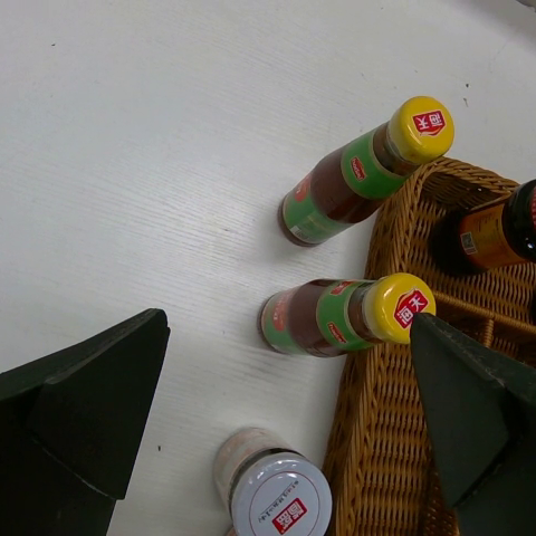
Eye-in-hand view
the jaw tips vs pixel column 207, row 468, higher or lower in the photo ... Higher.
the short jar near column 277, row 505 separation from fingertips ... 168 millimeters.
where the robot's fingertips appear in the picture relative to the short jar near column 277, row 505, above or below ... Above.
